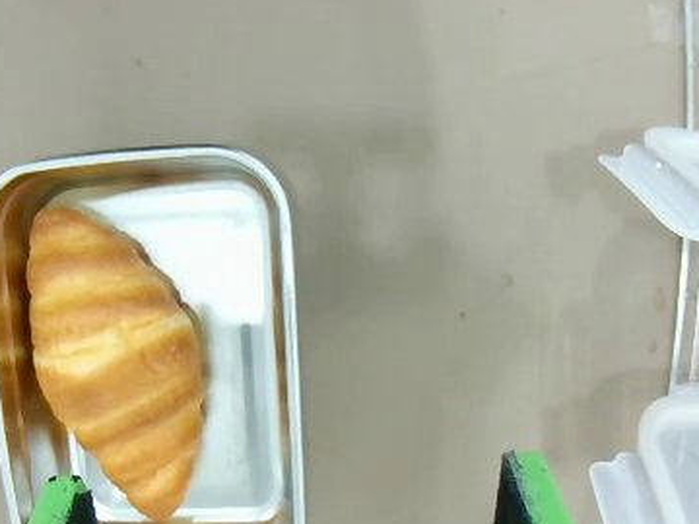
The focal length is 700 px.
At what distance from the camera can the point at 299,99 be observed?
30.9cm

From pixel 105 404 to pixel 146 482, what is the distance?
0.141 ft

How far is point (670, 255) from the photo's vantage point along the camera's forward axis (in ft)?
1.05

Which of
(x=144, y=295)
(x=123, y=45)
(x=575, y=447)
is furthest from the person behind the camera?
(x=575, y=447)

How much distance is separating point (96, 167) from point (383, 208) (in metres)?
0.12

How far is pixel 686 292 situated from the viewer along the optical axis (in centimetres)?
32.0

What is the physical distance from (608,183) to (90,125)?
0.24 metres

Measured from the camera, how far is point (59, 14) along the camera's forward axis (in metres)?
0.30

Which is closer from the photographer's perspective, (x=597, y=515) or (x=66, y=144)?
(x=66, y=144)

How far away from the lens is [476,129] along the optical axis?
312 mm

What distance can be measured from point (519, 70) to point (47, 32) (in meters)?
0.22

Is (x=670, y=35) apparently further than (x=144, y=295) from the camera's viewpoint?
Yes

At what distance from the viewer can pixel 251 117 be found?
0.31 meters

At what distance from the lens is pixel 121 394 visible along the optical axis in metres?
0.27

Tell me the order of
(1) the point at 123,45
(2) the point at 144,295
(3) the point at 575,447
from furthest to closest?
(3) the point at 575,447 → (1) the point at 123,45 → (2) the point at 144,295

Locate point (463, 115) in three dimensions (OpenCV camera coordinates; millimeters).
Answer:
(51, -66, 311)

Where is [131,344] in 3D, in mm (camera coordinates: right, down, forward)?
(-86, 32, 270)

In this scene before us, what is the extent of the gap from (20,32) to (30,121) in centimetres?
4.5

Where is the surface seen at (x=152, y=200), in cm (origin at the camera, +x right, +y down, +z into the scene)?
(-8.8, -2.8, 30.8)

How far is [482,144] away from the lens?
0.31m

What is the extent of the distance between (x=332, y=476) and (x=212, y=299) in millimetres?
101

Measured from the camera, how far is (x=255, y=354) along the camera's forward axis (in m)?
0.32
